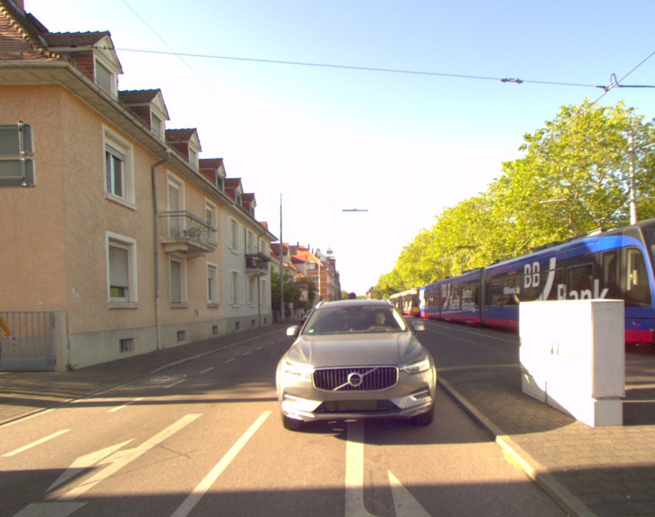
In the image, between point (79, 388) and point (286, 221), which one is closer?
point (79, 388)

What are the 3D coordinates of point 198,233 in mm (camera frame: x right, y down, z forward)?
(-5100, -890, 17573)

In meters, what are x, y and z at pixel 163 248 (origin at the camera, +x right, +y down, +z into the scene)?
(-6.16, -0.29, 16.67)

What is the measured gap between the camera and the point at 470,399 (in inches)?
254

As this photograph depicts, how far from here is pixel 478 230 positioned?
49.8 metres

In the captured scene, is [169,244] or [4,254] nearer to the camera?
[4,254]

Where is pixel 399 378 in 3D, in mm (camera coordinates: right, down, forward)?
(809, 1326, 4518)

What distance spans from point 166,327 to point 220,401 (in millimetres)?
9539

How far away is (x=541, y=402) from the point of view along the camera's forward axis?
565 centimetres

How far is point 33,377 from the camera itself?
413 inches

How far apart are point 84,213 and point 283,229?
2920 centimetres

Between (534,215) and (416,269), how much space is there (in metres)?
44.1

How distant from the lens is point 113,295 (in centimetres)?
1383

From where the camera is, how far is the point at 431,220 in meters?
77.5

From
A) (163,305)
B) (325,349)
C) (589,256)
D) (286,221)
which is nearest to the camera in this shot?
(325,349)

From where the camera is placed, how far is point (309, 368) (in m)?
4.39

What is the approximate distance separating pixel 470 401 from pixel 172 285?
46.1ft

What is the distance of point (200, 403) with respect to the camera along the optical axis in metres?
7.60

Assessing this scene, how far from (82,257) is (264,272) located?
17.8 meters

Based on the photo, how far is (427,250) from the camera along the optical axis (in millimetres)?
73812

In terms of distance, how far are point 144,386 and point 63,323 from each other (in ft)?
9.40

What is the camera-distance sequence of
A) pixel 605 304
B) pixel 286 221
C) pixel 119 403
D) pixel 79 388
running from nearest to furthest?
1. pixel 119 403
2. pixel 79 388
3. pixel 605 304
4. pixel 286 221

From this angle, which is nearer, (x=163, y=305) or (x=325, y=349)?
(x=325, y=349)
